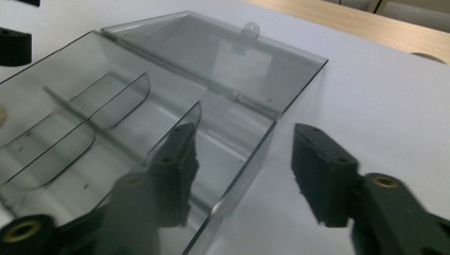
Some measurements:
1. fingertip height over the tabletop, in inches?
The drop is 2.3 inches.
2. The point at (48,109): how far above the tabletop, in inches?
Its height is 0.0 inches.
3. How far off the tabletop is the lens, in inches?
It's 6.1 inches up.
